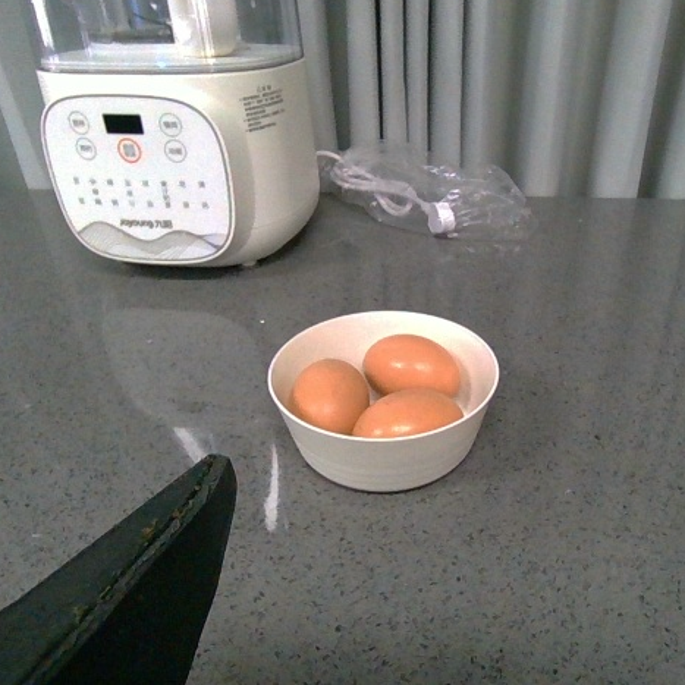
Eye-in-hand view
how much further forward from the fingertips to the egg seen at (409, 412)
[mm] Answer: That'd be 145 mm.
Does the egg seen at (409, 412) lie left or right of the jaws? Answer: Left.
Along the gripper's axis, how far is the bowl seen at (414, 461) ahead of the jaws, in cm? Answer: 12.9 cm.
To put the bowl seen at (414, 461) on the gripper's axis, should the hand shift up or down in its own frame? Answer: It's down.
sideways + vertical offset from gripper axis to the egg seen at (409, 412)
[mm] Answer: The gripper should go 10 mm to the left and 97 mm down.
